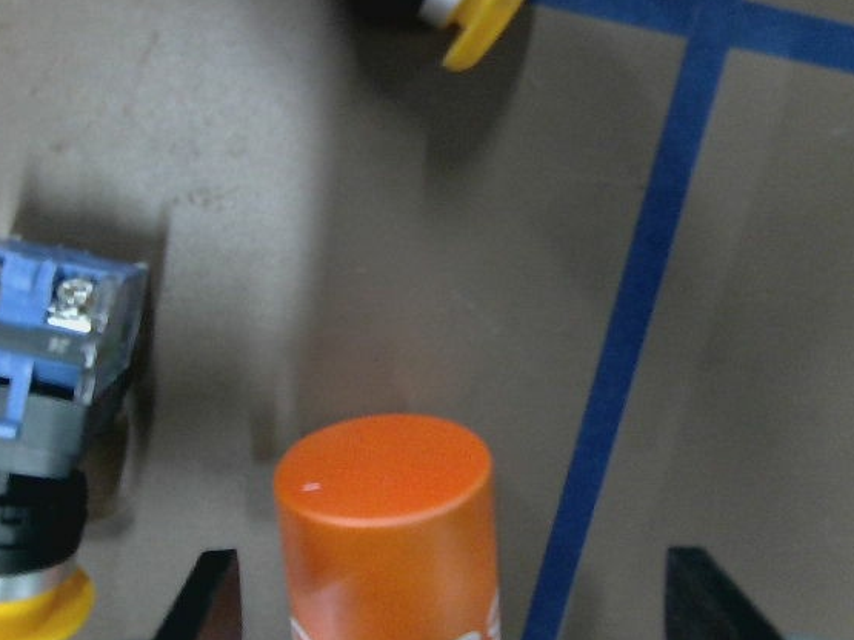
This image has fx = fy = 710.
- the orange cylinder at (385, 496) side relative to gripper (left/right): left
